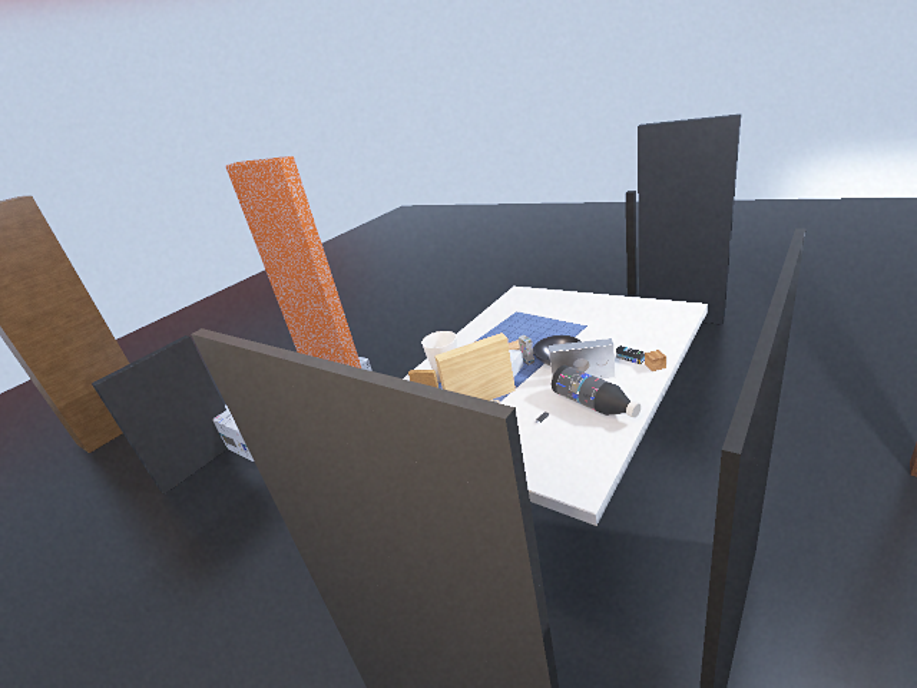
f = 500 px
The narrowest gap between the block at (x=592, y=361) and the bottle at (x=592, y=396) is 1.0 cm.
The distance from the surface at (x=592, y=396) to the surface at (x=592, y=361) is 12.9 cm.
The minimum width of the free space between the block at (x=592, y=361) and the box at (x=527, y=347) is 7.8 cm.
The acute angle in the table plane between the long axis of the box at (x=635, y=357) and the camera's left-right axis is 45 deg.
